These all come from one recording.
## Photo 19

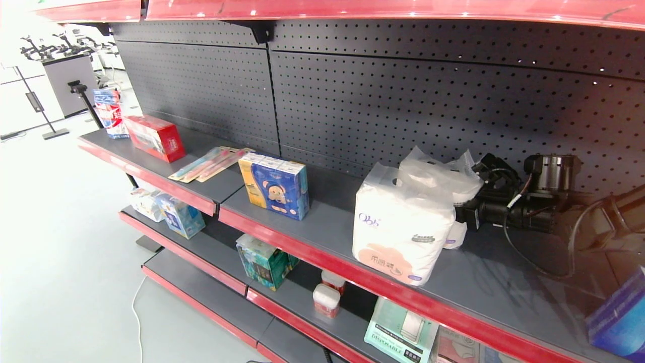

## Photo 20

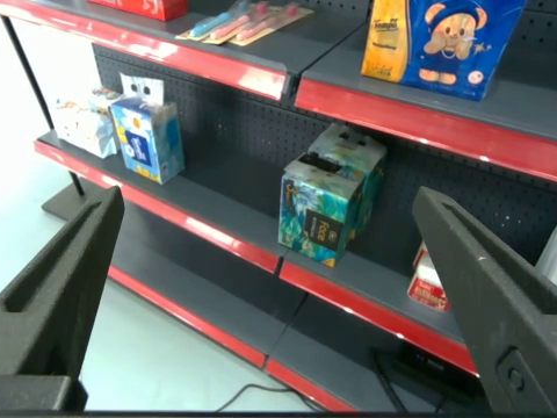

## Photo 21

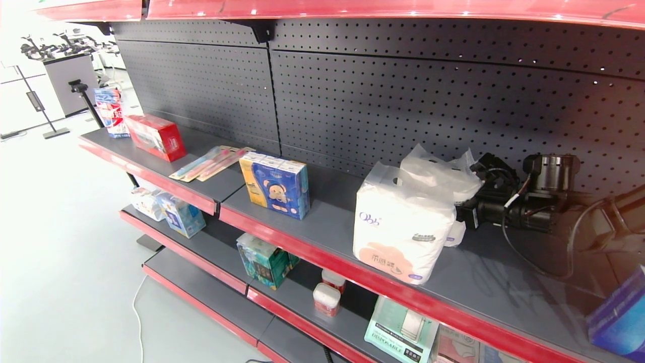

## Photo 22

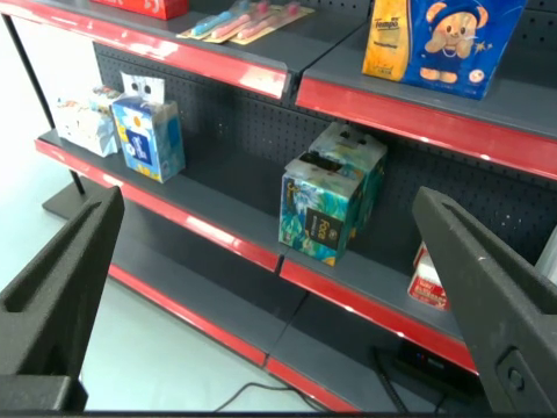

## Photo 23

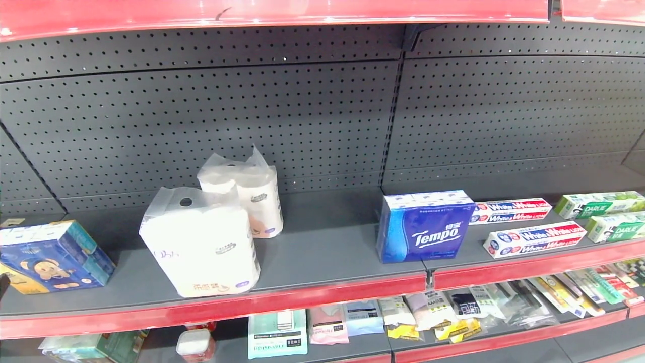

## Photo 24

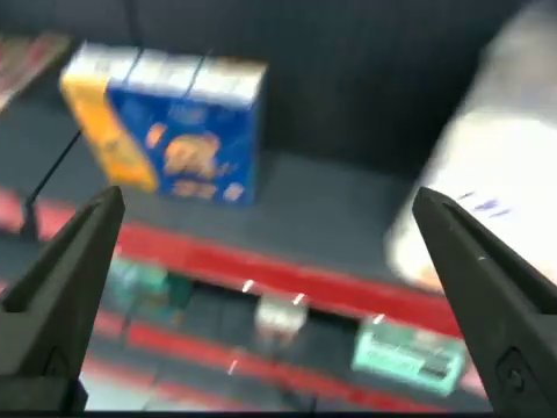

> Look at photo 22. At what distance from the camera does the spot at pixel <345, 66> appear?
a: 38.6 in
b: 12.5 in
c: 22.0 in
c
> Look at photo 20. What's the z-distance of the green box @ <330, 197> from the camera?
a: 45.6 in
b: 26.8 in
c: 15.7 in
b
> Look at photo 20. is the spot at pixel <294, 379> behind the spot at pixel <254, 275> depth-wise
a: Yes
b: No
b
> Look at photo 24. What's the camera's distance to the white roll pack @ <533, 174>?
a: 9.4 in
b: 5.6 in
a
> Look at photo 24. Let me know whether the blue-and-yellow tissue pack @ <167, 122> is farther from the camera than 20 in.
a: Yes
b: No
b
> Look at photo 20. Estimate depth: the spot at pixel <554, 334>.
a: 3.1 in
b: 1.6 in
a
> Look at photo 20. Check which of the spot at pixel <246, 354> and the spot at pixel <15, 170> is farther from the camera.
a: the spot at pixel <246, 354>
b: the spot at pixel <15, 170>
b
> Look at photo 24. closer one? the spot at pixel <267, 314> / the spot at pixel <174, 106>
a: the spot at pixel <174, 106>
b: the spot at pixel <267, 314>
a
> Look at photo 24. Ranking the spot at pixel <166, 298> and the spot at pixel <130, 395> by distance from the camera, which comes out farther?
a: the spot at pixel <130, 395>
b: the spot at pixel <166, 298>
a
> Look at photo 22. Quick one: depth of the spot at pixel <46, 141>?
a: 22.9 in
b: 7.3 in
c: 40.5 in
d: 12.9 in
c
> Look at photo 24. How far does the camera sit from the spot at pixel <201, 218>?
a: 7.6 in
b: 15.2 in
b
